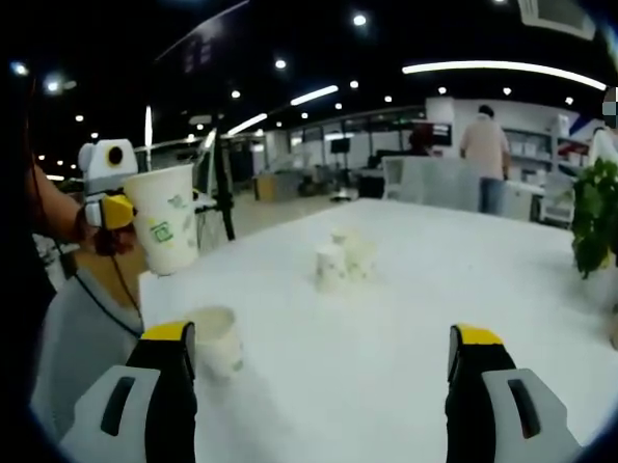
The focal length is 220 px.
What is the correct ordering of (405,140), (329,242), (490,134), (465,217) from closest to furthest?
1. (329,242)
2. (465,217)
3. (490,134)
4. (405,140)

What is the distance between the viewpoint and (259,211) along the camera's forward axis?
4940 millimetres

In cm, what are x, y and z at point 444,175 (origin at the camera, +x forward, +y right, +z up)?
(94.8, 68.6, 28.4)

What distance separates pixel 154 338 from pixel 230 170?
6.133 meters

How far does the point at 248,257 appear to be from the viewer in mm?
606

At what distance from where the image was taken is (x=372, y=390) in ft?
0.650

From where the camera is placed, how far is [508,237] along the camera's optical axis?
0.527 metres

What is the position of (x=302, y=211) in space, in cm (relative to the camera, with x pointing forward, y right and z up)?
(458.7, -13.0, 42.2)

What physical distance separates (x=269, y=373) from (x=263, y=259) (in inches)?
14.72

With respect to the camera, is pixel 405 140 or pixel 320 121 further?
pixel 320 121

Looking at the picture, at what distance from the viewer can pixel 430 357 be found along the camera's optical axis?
22.5 centimetres

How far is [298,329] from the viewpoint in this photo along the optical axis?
0.321 m

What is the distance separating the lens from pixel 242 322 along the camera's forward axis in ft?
1.126

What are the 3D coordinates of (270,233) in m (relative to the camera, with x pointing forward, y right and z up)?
(0.811, -0.142, -0.006)

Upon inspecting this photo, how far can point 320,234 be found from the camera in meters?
0.743

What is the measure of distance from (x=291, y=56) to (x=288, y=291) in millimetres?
3797

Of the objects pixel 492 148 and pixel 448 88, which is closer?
pixel 492 148

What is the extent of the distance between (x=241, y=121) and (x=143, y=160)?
3.089 meters

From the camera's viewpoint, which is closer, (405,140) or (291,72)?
(291,72)

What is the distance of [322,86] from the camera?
4.053m

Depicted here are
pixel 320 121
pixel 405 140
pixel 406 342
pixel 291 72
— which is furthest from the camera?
pixel 320 121

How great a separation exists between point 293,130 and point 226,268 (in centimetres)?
586.7

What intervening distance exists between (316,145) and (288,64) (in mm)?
2790
